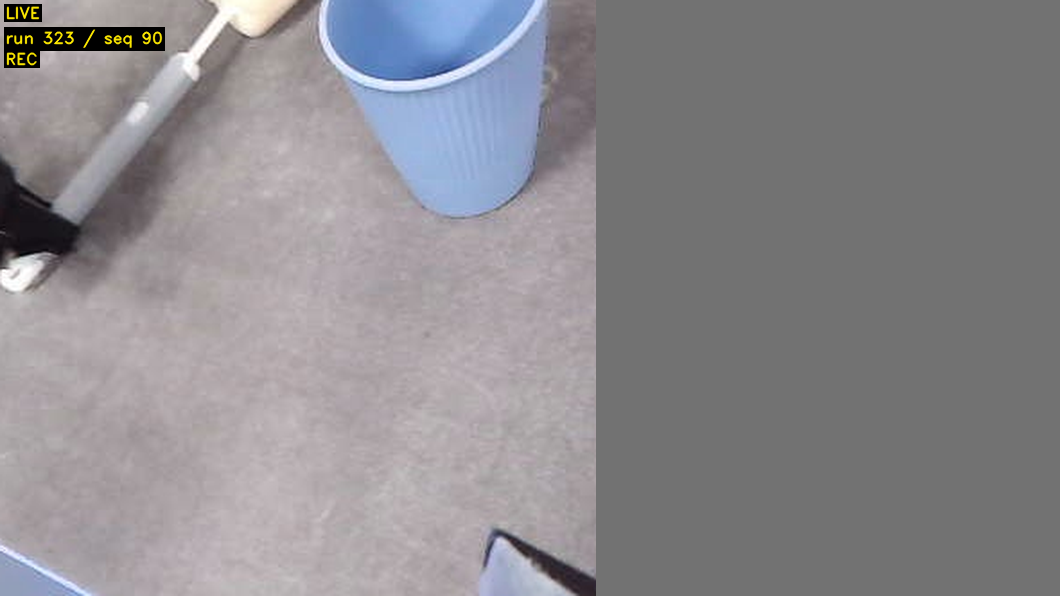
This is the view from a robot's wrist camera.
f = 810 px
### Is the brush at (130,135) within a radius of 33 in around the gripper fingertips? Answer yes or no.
yes

